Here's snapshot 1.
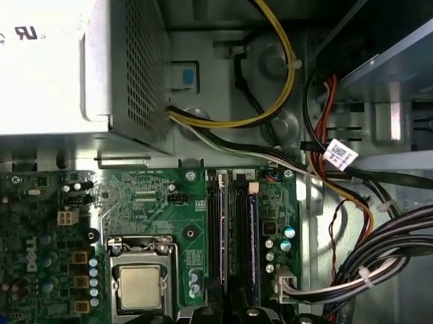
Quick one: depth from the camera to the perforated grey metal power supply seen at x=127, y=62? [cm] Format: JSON {"value_cm": 10.6}
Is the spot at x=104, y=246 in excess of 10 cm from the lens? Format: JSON {"value": true}
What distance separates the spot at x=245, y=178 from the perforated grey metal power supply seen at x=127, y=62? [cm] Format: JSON {"value_cm": 13.5}
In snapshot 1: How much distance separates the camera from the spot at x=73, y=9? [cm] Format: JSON {"value_cm": 8.6}
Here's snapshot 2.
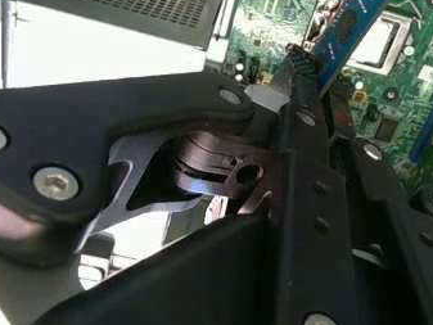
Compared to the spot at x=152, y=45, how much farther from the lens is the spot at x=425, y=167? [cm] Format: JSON {"value_cm": 15.2}
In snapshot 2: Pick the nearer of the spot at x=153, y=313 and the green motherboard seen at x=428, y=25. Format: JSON {"value": "spot at x=153, y=313"}
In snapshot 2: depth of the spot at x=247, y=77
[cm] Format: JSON {"value_cm": 36.5}
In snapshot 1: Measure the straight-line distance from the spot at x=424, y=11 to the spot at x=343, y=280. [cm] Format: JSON {"value_cm": 13.5}
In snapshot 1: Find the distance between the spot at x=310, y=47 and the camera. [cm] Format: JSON {"value_cm": 23.5}
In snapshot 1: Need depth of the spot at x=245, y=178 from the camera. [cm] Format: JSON {"value_cm": 22.1}
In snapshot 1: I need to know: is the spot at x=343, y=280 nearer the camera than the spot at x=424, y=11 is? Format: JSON {"value": false}
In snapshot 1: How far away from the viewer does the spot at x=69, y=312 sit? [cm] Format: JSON {"value_cm": 21.9}
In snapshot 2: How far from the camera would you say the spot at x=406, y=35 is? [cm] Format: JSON {"value_cm": 32.9}
